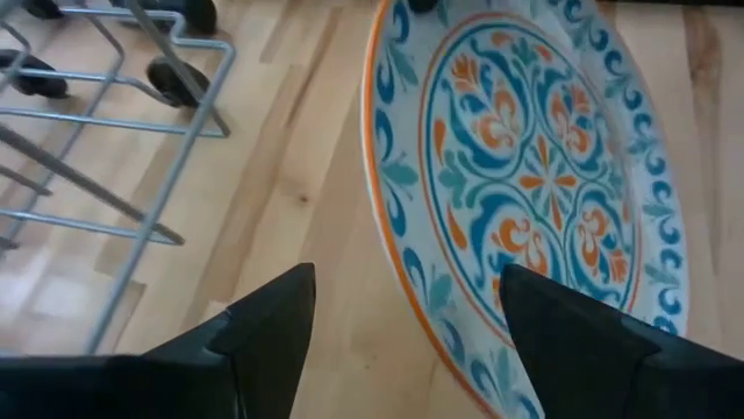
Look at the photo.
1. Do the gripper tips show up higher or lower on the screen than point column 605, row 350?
higher
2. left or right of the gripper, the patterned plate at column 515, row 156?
right
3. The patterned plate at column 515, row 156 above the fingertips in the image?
yes
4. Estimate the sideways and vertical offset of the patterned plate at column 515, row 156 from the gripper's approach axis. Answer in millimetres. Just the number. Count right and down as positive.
47, -24
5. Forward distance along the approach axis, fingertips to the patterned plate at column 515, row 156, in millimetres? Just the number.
57
